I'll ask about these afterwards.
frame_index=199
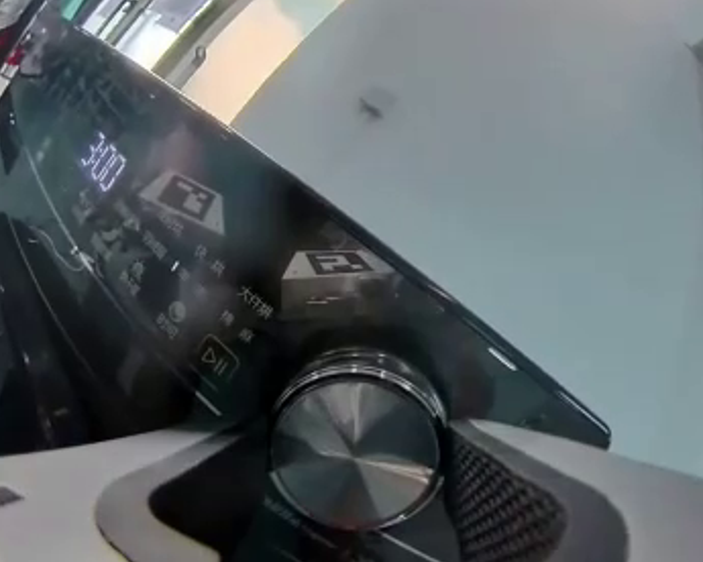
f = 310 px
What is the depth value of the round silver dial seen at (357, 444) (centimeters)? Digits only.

9.1

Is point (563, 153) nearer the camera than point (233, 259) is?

No.

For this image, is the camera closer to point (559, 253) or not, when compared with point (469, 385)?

No.

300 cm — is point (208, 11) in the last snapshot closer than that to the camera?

Yes.

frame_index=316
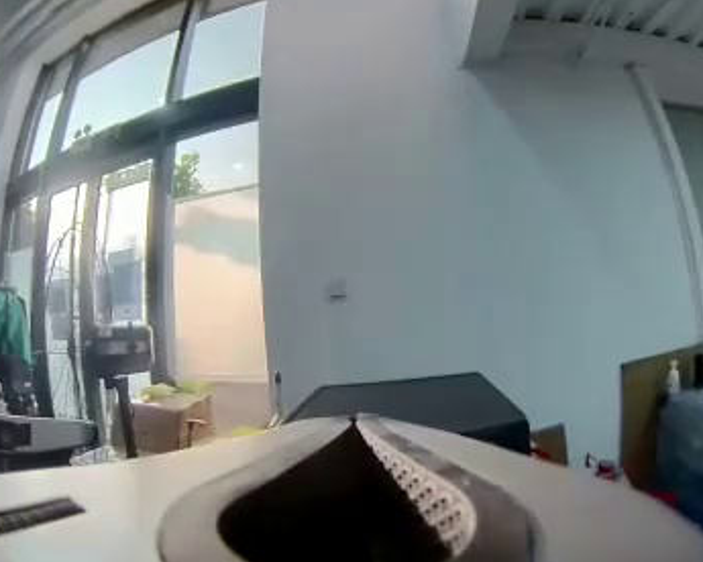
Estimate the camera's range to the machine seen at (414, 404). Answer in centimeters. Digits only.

86.0

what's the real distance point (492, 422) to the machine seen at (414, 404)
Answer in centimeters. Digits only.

27.6

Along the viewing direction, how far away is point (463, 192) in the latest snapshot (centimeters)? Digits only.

139.1

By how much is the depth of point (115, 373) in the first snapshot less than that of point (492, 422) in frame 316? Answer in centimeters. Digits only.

50.1

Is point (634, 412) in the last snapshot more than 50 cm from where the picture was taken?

Yes.

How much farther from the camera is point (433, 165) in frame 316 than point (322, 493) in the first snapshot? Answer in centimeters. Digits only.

133.0

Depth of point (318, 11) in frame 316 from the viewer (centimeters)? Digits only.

159.8

